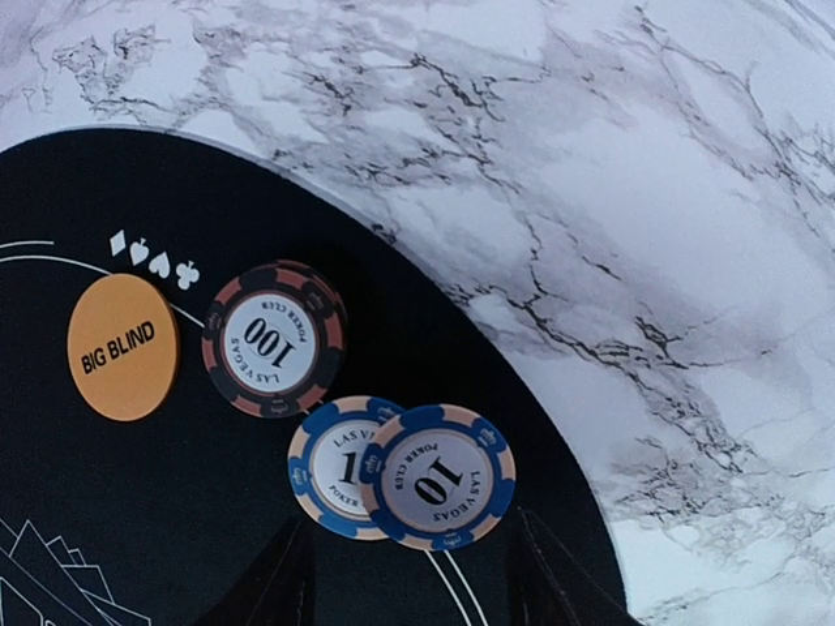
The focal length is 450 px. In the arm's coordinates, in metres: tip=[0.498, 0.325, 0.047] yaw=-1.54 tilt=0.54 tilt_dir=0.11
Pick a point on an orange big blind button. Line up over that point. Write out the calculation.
Orange big blind button: pixel (123, 339)
Spot straight below the gripper: (413, 517)
Offset right in the image ≈ -0.094 m
Offset up in the image ≈ 0.045 m
Image right, in the arm's axes = (cos(yaw), sin(yaw)) = (cos(-1.54), sin(-1.54)) = (0.031, -1.000)
Image up, in the arm's axes = (-sin(yaw), cos(yaw)) = (1.000, 0.031)
Move = offset right * image right + offset up * image up = -0.094 * (0.031, -1.000) + 0.045 * (1.000, 0.031) = (0.042, 0.095) m
Target = tip + move = (0.498, 0.325) + (0.042, 0.095) = (0.540, 0.420) m
Length of the move = sqrt(0.042^2 + 0.095^2) = 0.104 m
Lined up to begin with (within 0.02 m)? 0.104 >= 0.02, so no
